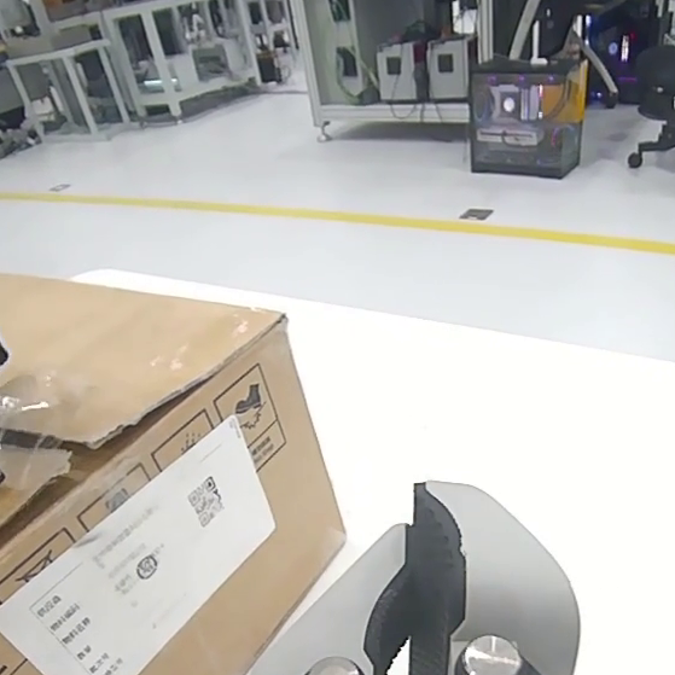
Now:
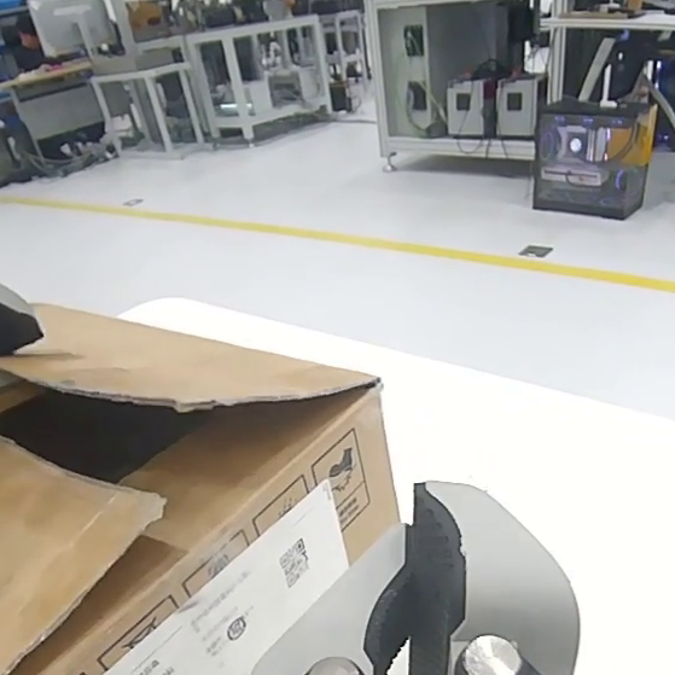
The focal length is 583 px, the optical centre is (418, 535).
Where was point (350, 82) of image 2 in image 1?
[278, 52]
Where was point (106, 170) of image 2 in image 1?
[30, 157]
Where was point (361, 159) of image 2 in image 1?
[294, 131]
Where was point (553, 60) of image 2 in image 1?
[482, 19]
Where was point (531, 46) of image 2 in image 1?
[459, 6]
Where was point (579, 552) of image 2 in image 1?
[517, 474]
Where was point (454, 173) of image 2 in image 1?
[390, 139]
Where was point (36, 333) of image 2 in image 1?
moved
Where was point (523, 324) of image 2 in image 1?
[468, 287]
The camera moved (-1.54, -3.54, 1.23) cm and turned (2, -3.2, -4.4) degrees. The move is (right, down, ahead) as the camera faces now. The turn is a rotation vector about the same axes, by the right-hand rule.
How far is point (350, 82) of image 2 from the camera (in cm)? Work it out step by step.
In image 1: (278, 52)
Lens distortion: too large to triangulate
Estimated depth ≈ 496.6 cm
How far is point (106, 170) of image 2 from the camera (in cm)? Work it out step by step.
In image 1: (30, 157)
Lens distortion: too large to triangulate
Estimated depth ≈ 431.0 cm
